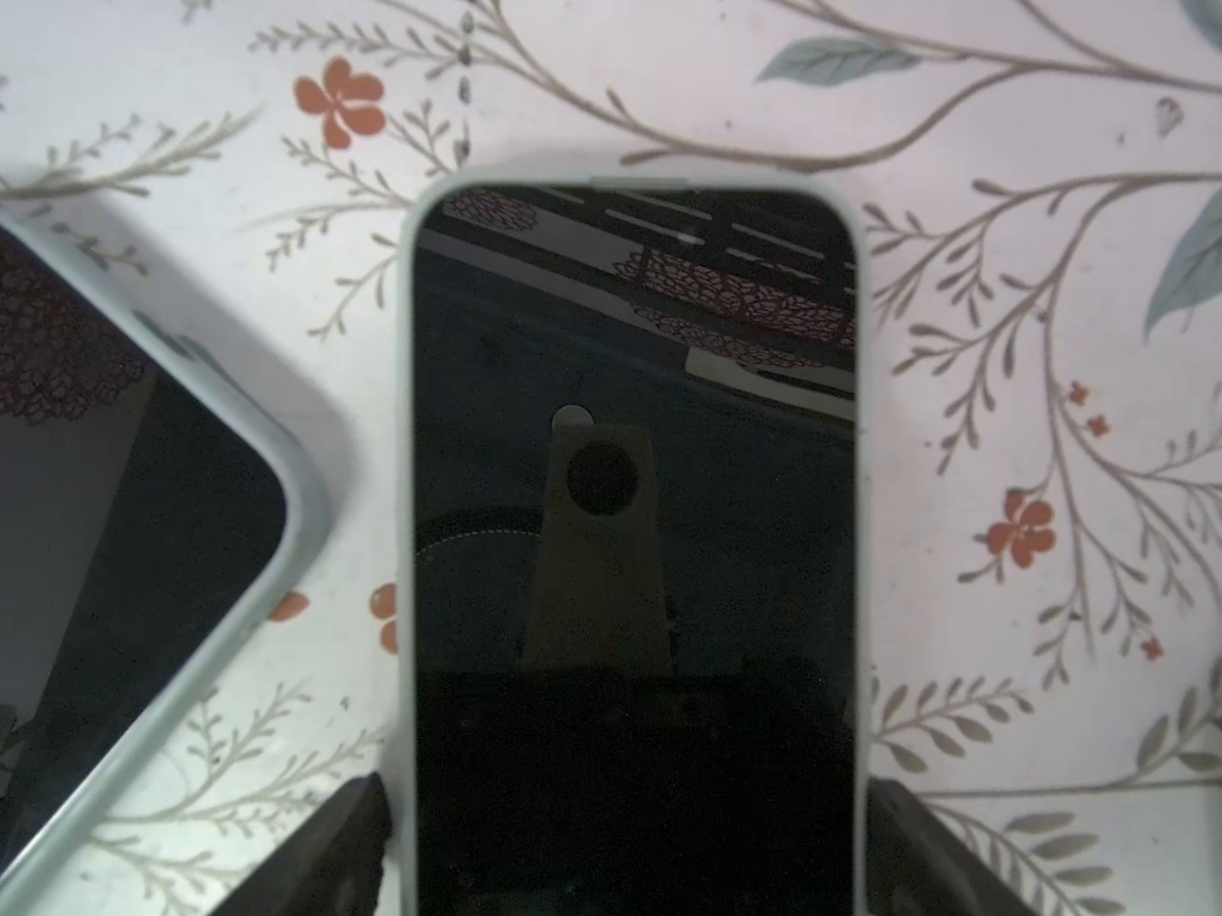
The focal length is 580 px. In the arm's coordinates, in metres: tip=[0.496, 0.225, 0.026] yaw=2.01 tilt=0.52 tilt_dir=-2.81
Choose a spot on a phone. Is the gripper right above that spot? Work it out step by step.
Phone: pixel (634, 812)
Where the gripper would land: (627, 811)
Offset right in the image ≈ 0.001 m
Offset up in the image ≈ 0.000 m
Image right, in the arm's axes = (cos(yaw), sin(yaw)) = (cos(2.01), sin(2.01)) = (-0.425, 0.905)
Image up, in the arm's axes = (-sin(yaw), cos(yaw)) = (-0.905, -0.425)
Move = offset right * image right + offset up * image up = 0.001 * (-0.425, 0.905) + 0.000 * (-0.905, -0.425) = (0.000, 0.001) m
Target = tip + move = (0.496, 0.225) + (0.000, 0.001) = (0.496, 0.226) m
Distance to move = sqrt(0.000^2 + 0.001^2) = 0.001 m
Lined up (within 0.02 m)? 0.001 < 0.02, so yes
